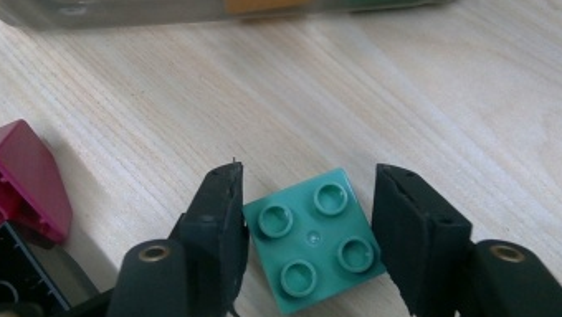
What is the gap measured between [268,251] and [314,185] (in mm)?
21

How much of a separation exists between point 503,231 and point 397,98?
57 millimetres

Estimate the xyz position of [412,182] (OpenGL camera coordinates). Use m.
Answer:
(0.031, -0.006, -0.084)

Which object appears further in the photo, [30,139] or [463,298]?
[30,139]

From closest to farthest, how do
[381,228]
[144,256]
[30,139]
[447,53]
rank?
1. [144,256]
2. [381,228]
3. [30,139]
4. [447,53]

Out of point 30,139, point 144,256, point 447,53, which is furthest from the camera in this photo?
point 447,53

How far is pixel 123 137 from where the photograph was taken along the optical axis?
12.8cm

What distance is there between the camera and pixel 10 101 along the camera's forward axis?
0.433ft

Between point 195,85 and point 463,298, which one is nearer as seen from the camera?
point 463,298

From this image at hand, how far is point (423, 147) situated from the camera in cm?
12.6

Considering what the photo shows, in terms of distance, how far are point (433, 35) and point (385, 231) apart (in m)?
0.091

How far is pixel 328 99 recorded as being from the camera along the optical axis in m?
0.132

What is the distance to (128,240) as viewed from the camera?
4.60 inches

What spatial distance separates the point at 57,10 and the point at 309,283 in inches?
4.78

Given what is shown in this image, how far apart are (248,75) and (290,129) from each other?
2.7 centimetres

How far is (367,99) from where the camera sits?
132mm

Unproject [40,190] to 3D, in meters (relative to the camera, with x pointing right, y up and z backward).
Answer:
(-0.072, -0.010, -0.106)

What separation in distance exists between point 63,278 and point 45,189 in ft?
0.098

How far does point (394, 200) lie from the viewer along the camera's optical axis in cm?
8.3

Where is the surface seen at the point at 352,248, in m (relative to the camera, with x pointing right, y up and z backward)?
(0.018, -0.023, -0.090)

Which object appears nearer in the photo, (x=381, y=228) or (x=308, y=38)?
(x=381, y=228)

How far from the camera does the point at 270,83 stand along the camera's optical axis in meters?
0.134

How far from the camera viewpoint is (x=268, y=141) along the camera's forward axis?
12.7cm
